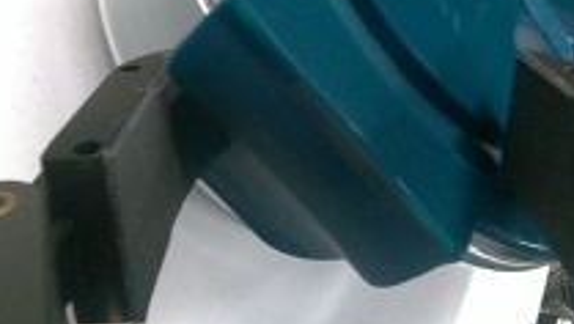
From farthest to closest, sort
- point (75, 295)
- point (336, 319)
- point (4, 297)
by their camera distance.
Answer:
1. point (336, 319)
2. point (75, 295)
3. point (4, 297)

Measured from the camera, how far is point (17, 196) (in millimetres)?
74

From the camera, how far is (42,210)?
0.236ft

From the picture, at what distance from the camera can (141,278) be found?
8.5 cm

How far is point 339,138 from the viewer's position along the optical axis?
0.283ft

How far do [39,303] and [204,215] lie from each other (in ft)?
0.276

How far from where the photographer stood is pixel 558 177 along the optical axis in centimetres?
8.6

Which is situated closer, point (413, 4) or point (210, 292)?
point (413, 4)

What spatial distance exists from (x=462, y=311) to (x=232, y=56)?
14.0 cm

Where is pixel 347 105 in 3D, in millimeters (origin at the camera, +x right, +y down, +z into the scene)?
(9, -8, 86)

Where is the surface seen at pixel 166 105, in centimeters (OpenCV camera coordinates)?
(-1.9, -0.9, 9.4)

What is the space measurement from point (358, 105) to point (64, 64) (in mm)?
76

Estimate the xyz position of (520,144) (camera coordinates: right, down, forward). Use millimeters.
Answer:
(38, -3, 95)

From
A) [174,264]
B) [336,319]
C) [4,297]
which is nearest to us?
[4,297]

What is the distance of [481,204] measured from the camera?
9.8cm

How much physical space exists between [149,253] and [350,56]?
4.1 centimetres

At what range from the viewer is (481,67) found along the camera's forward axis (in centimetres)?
10.8

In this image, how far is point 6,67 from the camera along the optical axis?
12.4cm

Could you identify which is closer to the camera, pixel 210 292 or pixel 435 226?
pixel 435 226

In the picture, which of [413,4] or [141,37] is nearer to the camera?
[413,4]

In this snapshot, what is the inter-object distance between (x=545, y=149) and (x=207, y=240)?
8.0 centimetres

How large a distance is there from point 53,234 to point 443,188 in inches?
2.22

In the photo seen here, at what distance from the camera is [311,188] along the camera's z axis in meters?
0.095
